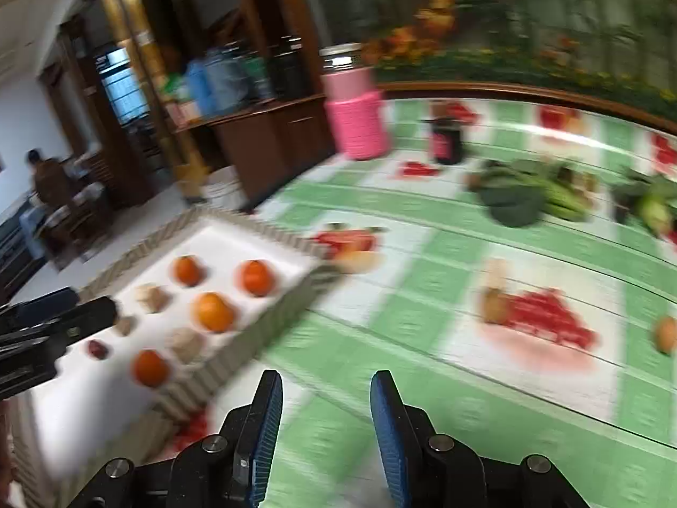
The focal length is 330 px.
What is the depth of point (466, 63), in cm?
90.9
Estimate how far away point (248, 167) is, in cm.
161.2
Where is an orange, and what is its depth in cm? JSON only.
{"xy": [212, 312], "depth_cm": 25.3}
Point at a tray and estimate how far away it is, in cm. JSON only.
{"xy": [91, 416], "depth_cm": 22.7}
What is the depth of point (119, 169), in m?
2.906
